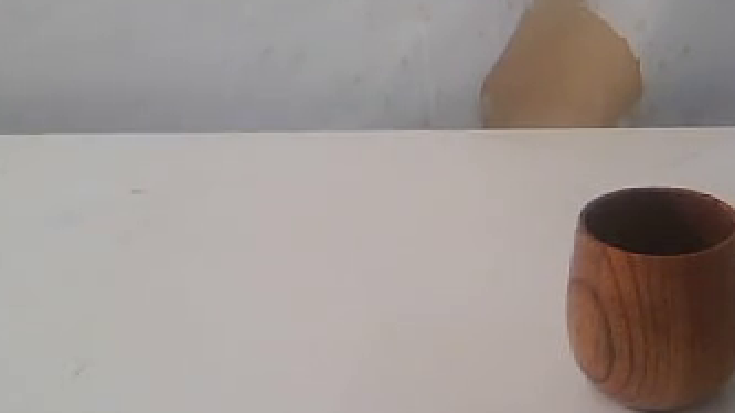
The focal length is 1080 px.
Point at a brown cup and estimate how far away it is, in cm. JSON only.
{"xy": [656, 294], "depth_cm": 40.6}
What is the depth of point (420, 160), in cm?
68.8
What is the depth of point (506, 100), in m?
0.747
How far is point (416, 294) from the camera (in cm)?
53.6
